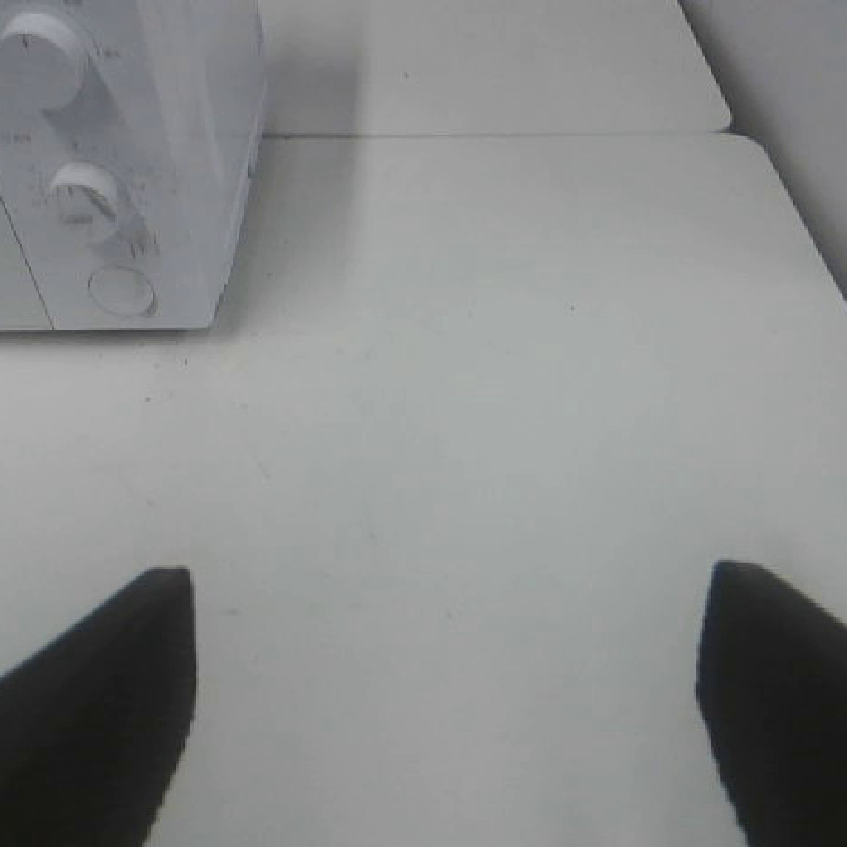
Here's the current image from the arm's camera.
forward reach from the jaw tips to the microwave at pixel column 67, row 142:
14in
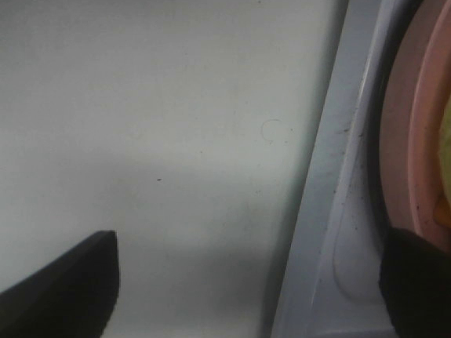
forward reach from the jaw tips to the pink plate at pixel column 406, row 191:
2in
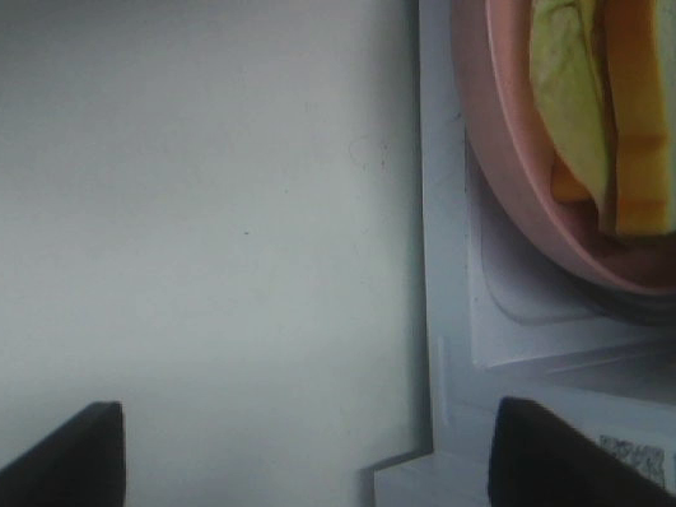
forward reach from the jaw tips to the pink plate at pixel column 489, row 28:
6in
